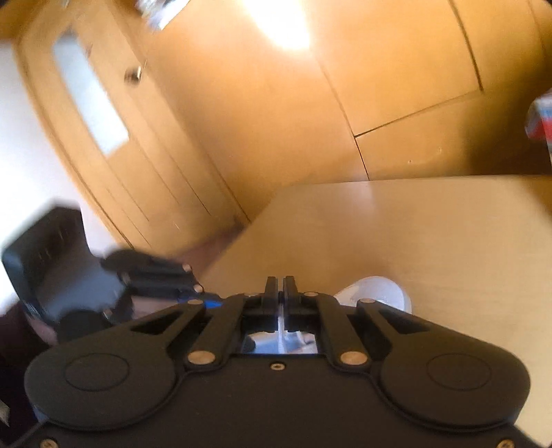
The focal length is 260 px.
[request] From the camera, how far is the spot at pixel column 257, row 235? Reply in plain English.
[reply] Depth: 56.6 cm.
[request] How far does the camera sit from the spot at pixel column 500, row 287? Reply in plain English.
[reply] About 21.7 cm.
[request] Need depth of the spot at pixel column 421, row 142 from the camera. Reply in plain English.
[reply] Looks like 54.9 cm.
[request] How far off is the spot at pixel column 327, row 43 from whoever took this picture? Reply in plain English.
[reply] The spot at pixel column 327, row 43 sits about 42.9 cm away.
